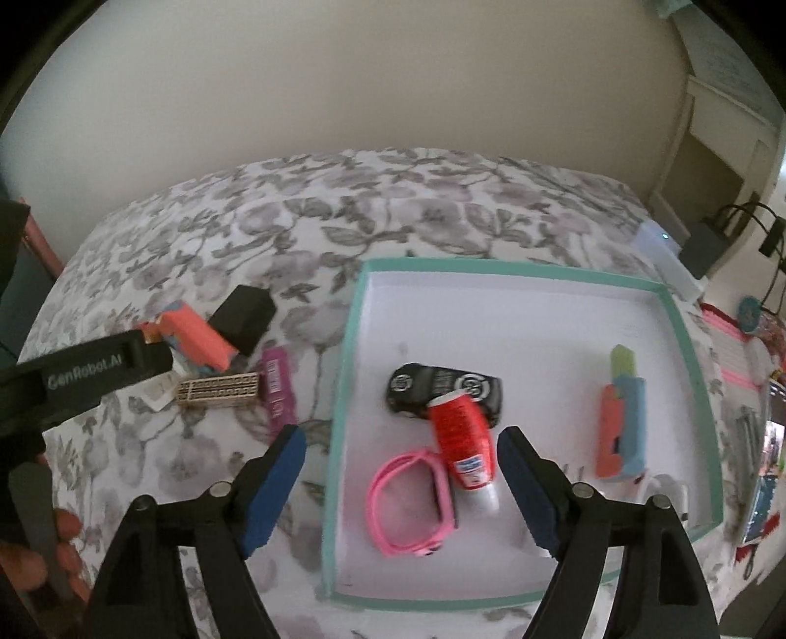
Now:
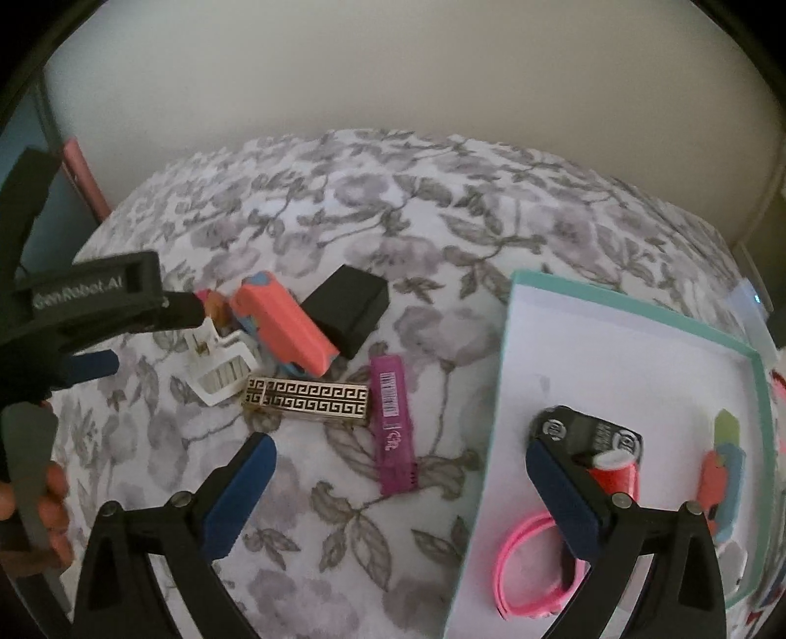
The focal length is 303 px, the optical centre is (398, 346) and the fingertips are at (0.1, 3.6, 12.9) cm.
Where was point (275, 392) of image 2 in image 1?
[197, 389]
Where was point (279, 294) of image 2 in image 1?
[189, 315]
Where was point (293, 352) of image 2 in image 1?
[204, 357]
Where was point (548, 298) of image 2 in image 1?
[403, 277]
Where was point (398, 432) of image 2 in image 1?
[281, 403]
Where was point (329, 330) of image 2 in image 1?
[229, 336]
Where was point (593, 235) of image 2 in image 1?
[461, 214]
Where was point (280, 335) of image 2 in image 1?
[194, 346]
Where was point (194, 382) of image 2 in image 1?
[142, 392]
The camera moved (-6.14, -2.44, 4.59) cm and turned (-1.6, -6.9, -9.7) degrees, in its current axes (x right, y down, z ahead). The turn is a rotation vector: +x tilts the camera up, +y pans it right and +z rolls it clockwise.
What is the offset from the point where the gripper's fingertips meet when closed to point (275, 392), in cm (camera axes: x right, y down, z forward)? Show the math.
In image 1: (197, 389)
Lens distortion: large, but it mostly cancels out here
Without the rotation = (197, 389) rotated by (1.6, 6.9, 9.7) degrees = (243, 349)
Shift in y = 349 − 392 = -43 px
Pixels from centre = 349 − 346 = 3 px
Depth = (focal length × move down − pixels from centre × move ahead) / shift = (303 × (-2.44) − 3 × 4.59) / (-43) = (-739.32 − 13.77) / (-43) = -753.09 / (-43) = 17.5 cm
Right of the camera ≈ -7.6 cm
Down from the camera ≈ 2.8 cm
From the fingertips = (right, down, depth) − fingertips = (-7.6, 2.8, 17.5) − (0.1, 3.6, 12.9) = (-7.7, -0.8, 4.6) cm
If I closed now, would that point be between the fingertips? no
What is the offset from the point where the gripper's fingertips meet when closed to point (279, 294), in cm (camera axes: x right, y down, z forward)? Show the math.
In image 1: (189, 315)
Lens distortion: too large to triangulate
Depth ≈ 15.6 cm
Right of the camera ≈ -6.6 cm
Down from the camera ≈ -2.9 cm
From the fingertips = (right, down, depth) − fingertips = (-6.6, -2.9, 15.6) − (0.1, 3.6, 12.9) = (-6.7, -6.5, 2.7) cm
If I closed now, would that point be between the fingertips? no
